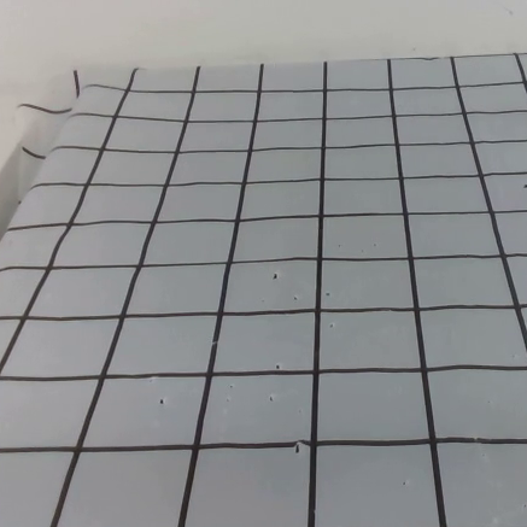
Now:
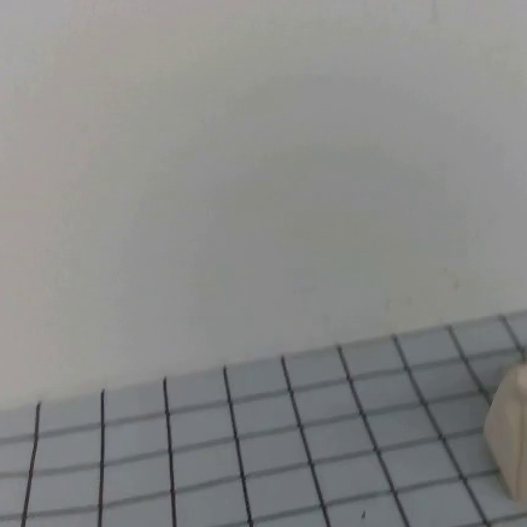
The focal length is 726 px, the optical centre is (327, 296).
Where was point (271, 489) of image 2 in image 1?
[427, 157]
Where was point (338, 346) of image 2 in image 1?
[515, 55]
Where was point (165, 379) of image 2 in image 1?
[326, 62]
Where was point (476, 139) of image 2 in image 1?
out of view
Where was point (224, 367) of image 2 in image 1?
[389, 59]
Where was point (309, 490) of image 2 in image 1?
[468, 162]
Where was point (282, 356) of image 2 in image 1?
[452, 57]
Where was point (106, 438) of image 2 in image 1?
[262, 101]
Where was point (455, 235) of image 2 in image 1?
out of view
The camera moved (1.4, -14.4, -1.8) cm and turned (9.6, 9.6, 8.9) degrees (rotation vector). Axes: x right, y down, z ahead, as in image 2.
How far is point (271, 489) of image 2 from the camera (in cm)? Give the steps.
Match in image 1: (427, 157)
Lens distortion: small
Corrected for the turn = (427, 157) rotated by (-9.6, -9.6, -8.9) degrees = (291, 277)
Parallax in y = 277 − 489 = -212 px
Pixels from centre = 277 − 296 = -19 px
Depth = (focal length × move down − pixels from centre × move ahead) / parallax = (726 × (-14.4) − (-19) × (-1.8)) / (-212) = (-10454.4 − 34.2) / (-212) = -10488.6 / (-212) = 49.5 cm
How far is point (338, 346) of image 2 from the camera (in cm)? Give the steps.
Match in image 1: (515, 55)
Lens distortion: small
Corrected for the turn = (515, 55) rotated by (-9.6, -9.6, -8.9) degrees = (357, 173)
Parallax in y = 173 − 346 = -173 px
Pixels from centre = 173 − 296 = -123 px
Depth = (focal length × move down − pixels from centre × move ahead) / parallax = (726 × (-14.4) − (-123) × (-1.8)) / (-173) = (-10454.4 − 221.4) / (-173) = -10675.8 / (-173) = 61.7 cm
